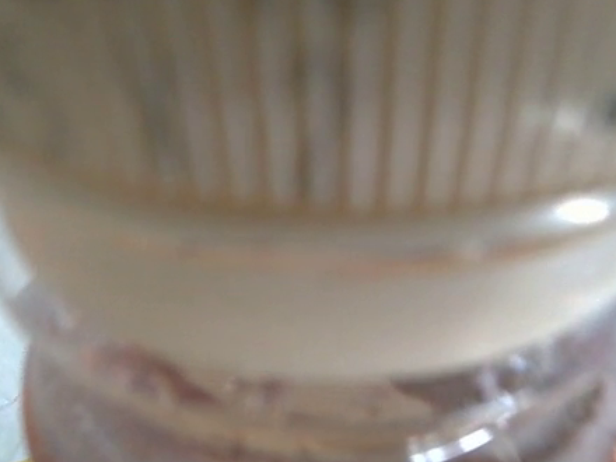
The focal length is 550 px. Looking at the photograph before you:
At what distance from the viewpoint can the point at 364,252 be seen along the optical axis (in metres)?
0.112

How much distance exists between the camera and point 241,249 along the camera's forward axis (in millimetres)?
108

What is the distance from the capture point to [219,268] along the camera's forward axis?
109mm

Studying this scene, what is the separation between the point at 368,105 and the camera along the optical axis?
0.330 feet

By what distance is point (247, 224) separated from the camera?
0.356 feet
